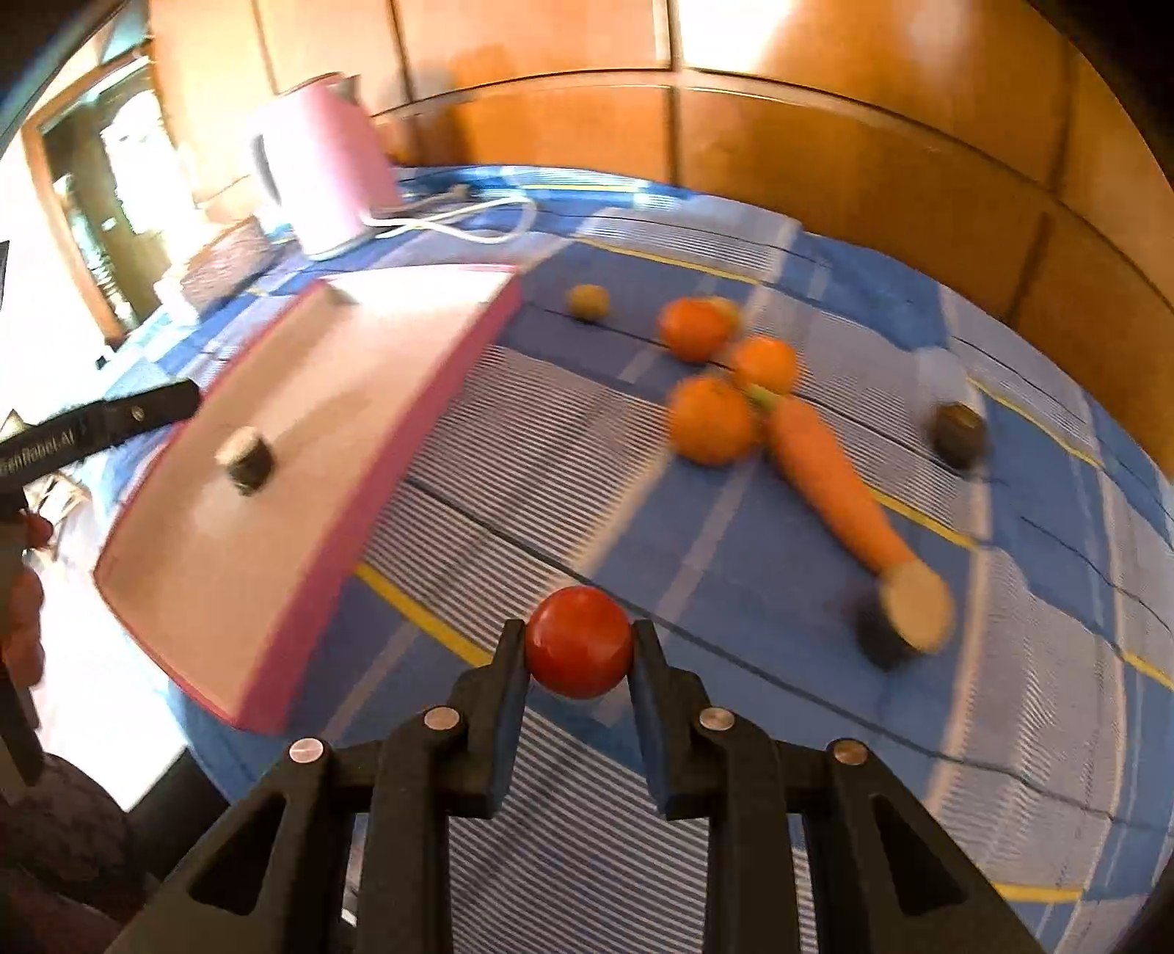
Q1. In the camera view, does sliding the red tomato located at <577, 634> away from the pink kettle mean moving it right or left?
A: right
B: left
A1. A

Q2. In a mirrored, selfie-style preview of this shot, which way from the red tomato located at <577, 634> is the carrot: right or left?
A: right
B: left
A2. B

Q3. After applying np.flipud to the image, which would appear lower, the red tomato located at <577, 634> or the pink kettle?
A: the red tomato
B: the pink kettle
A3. B

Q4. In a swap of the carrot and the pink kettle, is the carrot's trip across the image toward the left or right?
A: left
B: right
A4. A

